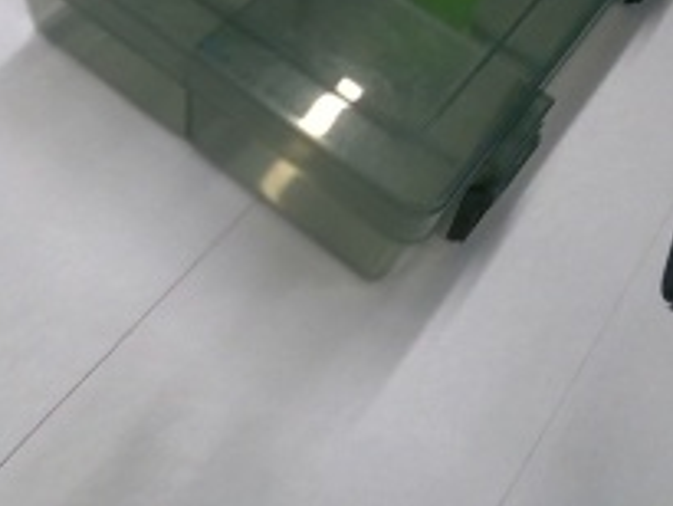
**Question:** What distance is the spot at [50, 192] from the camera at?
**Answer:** approx. 182 mm

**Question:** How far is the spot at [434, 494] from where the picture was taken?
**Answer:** approx. 169 mm

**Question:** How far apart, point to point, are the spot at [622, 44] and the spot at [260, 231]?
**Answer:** approx. 141 mm

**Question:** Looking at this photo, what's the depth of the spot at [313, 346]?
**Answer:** approx. 178 mm

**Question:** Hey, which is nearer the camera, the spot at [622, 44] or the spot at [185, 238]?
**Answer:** the spot at [185, 238]

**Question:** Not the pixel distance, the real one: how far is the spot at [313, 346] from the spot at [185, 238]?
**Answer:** approx. 43 mm

